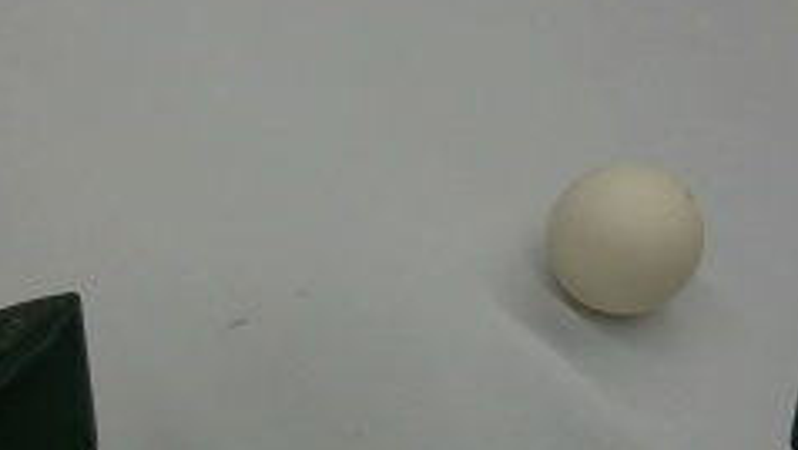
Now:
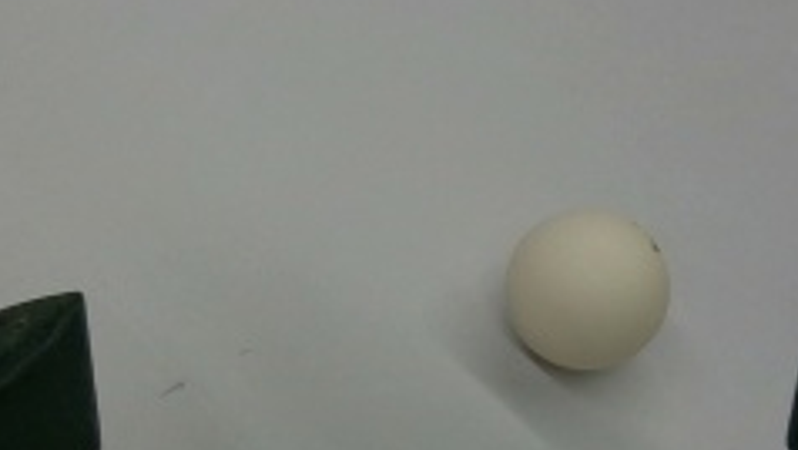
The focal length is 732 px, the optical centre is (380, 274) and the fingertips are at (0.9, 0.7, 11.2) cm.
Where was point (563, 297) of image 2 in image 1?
[605, 241]
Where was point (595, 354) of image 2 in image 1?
[633, 297]
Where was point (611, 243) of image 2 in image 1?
[648, 190]
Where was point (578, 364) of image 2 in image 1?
[617, 308]
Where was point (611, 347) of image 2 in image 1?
[650, 290]
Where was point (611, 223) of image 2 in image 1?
[648, 172]
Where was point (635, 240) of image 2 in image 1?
[670, 187]
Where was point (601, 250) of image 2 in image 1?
[639, 195]
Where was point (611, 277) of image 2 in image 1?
[649, 221]
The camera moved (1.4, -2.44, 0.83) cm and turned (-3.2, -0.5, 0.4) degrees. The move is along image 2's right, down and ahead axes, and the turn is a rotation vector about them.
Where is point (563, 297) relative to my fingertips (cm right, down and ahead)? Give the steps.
Same point in image 1: (605, 241)
Lens distortion: small
Without the rotation = (605, 241) rotated by (3.2, 0.5, -0.4) degrees = (613, 198)
Disparity in y = 198 - 297 = -99 px
Pixels from centre = 198 - 274 = -76 px
Depth = (focal length * move down - pixels from centre * move ahead) / disparity = (732 * (-2.44) - (-76) * 0.83) / (-99) = (-1786.08 - (-63.08)) / (-99) = -1723 / (-99) = 17.4 cm
Right of the camera = (x - centre x) * depth / focal length = (563 - 380) * 17.4 / 732 = 4.3 cm
Down from the camera = (y - centre y) * depth / focal length = (297 - 274) * 17.4 / 732 = 0.5 cm
From the fingertips = (right, down, depth) - fingertips = (4.3, 0.5, 17.4) - (0.9, 0.7, 11.2) = (3.4, -0.2, 6.2) cm
Between the fingers? no
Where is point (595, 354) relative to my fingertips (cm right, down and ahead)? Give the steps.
Same point in image 1: (633, 297)
Lens distortion: small
Without the rotation = (633, 297) rotated by (3.2, 0.5, -0.4) degrees = (640, 254)
Disparity in y = 254 - 354 = -100 px
Pixels from centre = 254 - 274 = -20 px
Depth = (focal length * move down - pixels from centre * move ahead) / disparity = (732 * (-2.44) - (-20) * 0.83) / (-100) = (-1786.08 - (-16.6)) / (-100) = -1769.48 / (-100) = 17.7 cm
Right of the camera = (x - centre x) * depth / focal length = (595 - 380) * 17.7 / 732 = 5.2 cm
Down from the camera = (y - centre y) * depth / focal length = (354 - 274) * 17.7 / 732 = 1.9 cm
From the fingertips = (right, down, depth) - fingertips = (5.2, 1.9, 17.7) - (0.9, 0.7, 11.2) = (4.3, 1.2, 6.5) cm
Between the fingers? no
